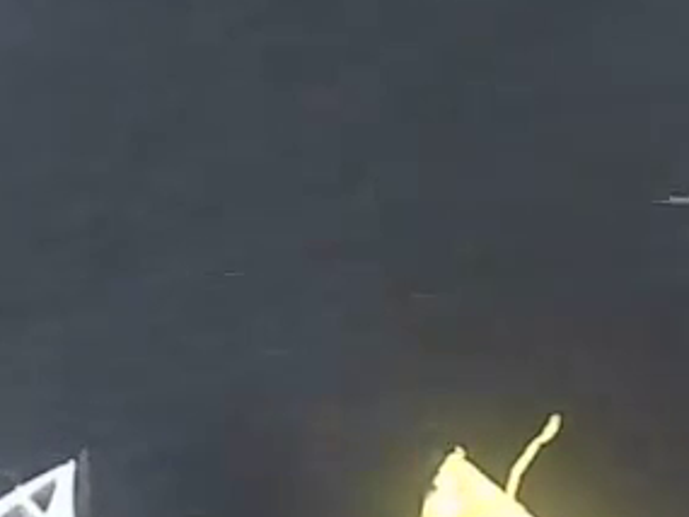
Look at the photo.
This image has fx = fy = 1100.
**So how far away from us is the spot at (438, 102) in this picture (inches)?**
8.9 in

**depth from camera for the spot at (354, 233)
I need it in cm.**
21.0 cm

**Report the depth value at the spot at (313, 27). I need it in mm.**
225 mm

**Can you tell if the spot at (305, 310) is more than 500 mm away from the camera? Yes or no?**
No

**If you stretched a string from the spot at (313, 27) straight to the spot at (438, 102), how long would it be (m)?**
0.029 m

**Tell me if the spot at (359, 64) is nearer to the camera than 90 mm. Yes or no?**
No

